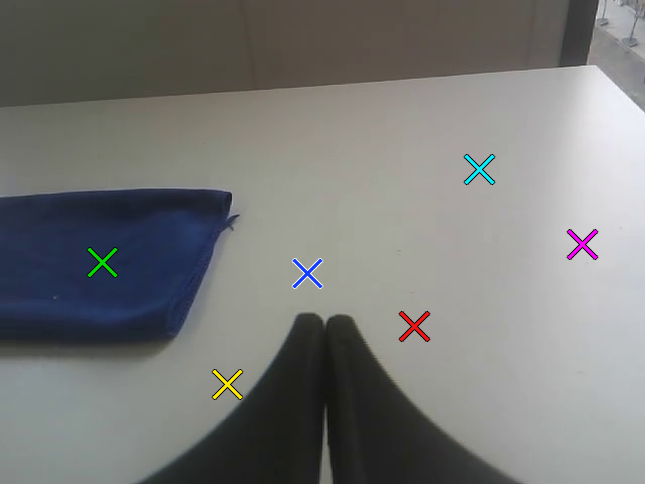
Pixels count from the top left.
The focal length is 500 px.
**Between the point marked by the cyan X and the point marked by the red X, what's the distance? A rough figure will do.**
218 mm

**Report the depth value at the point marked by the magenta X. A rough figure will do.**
380 mm

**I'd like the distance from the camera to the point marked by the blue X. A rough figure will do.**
381 mm

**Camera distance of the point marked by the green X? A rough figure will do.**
404 mm

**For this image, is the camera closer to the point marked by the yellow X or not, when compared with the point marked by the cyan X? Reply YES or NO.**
YES

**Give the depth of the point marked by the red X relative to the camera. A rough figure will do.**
328 mm

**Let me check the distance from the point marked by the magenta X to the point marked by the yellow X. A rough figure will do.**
278 mm

